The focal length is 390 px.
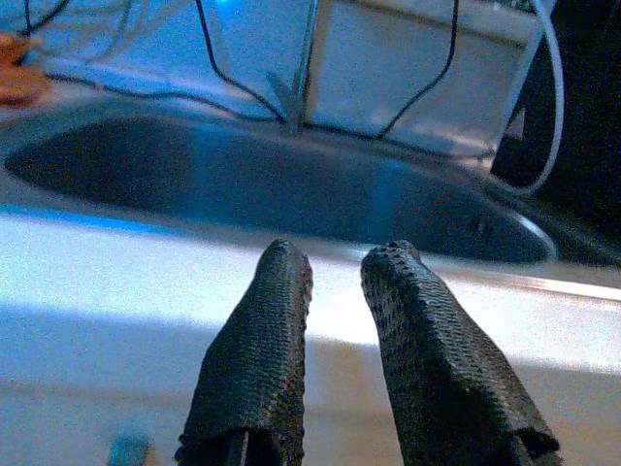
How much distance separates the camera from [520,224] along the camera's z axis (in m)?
0.380

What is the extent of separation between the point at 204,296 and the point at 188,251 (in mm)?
32

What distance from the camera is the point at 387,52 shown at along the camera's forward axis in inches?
22.67

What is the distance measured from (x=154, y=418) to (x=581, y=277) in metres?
0.271

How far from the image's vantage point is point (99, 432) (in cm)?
14.1

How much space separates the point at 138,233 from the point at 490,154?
2.001 feet

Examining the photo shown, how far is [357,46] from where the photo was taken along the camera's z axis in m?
0.571

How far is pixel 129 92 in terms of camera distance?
562mm

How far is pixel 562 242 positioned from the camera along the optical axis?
13.30 inches

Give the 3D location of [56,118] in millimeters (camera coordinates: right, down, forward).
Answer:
(-255, -107, 381)

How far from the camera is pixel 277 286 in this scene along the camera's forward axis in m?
0.076

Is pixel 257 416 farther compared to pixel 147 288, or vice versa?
pixel 147 288

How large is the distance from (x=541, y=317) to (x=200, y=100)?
53.5 centimetres

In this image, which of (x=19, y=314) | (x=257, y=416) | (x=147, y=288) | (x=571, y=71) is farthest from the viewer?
(x=571, y=71)

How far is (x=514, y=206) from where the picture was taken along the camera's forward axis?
0.424 m

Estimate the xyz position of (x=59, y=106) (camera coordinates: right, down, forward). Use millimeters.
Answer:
(-284, -135, 431)

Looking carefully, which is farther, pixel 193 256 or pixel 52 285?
pixel 193 256

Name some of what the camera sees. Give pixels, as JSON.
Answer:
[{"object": "sink", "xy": [243, 184]}]
